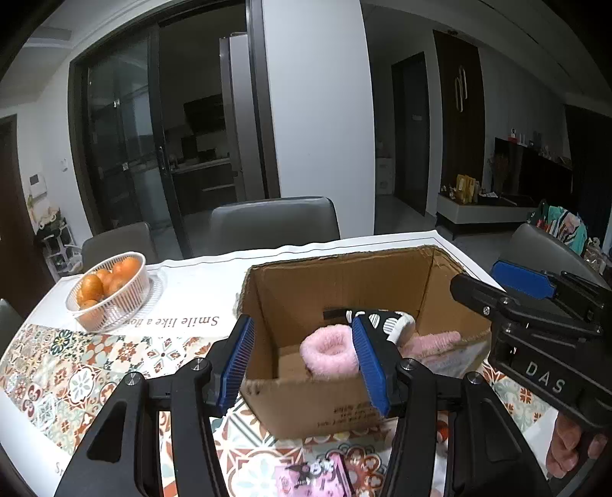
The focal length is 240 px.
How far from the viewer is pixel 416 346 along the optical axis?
22.6 centimetres

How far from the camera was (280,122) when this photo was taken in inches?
44.76

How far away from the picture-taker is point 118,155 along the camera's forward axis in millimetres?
1167

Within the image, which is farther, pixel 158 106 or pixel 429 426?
pixel 158 106

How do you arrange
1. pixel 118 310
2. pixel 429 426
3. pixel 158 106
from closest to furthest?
pixel 429 426, pixel 118 310, pixel 158 106

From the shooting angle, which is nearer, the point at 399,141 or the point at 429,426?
the point at 429,426

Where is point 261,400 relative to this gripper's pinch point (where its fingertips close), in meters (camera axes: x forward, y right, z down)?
(0.011, -0.029, 0.063)

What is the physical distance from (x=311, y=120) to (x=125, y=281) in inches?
46.57

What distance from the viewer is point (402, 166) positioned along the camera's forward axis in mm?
2993

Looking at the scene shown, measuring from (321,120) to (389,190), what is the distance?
2.545m

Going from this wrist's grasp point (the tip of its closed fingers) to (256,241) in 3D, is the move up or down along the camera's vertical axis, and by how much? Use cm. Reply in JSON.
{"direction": "up", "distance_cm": 8.5}

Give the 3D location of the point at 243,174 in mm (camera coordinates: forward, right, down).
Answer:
(1457, -397, -568)

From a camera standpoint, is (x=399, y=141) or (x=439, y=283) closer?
(x=439, y=283)

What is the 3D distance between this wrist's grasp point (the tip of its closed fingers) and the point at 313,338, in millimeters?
158

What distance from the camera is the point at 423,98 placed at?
1981 millimetres

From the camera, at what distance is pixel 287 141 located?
1.197m

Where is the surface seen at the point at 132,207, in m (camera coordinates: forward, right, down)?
(1.381, -1.263, -0.391)

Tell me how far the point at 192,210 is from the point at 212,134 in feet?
3.873

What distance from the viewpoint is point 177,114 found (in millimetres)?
2618

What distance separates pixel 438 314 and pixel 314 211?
1.440 feet

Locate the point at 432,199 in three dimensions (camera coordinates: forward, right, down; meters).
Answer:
(2.382, 1.498, -0.707)

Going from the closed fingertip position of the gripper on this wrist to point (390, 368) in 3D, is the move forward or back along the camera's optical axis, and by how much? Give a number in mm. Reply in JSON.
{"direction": "back", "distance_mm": 54}

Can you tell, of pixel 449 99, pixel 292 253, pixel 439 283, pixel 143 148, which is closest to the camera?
pixel 439 283

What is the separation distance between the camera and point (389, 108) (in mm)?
2804

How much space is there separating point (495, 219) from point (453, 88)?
1.482m

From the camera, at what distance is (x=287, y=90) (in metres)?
1.041

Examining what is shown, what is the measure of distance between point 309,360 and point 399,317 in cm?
10.7
